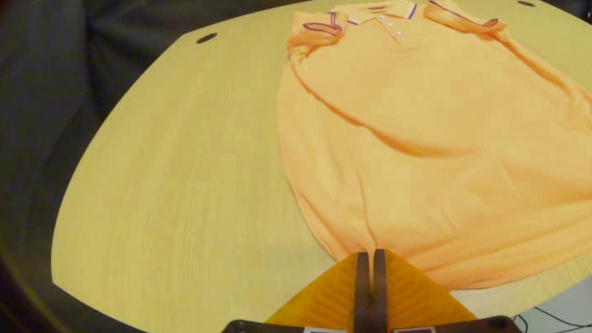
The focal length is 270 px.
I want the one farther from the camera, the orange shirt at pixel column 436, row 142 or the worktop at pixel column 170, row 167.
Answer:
It would be the worktop.
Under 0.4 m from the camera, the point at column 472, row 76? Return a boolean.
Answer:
True
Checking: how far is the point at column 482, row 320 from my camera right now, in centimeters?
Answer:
Its depth is about 5.8 cm.
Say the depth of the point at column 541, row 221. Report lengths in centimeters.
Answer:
The point at column 541, row 221 sits about 12.2 cm away.
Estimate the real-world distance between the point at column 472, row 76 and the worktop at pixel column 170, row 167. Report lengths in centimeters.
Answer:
Estimated: 35.8 cm.
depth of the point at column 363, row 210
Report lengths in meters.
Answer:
Roughly 0.175 m.
